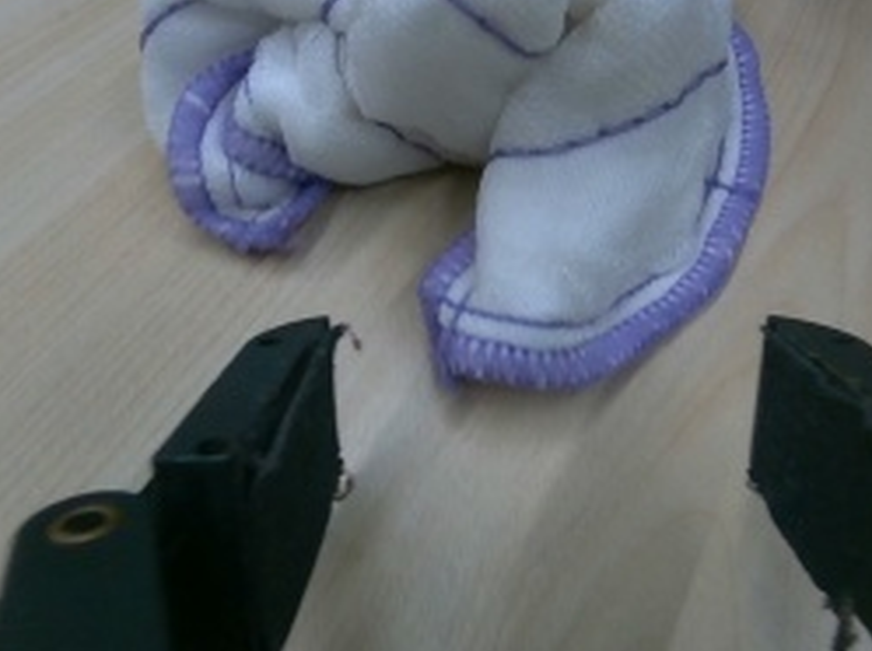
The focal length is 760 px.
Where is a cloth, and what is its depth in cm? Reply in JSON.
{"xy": [390, 36], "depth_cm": 11.9}
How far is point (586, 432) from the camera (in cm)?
12.3
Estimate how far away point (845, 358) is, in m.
0.085
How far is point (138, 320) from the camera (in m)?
0.130
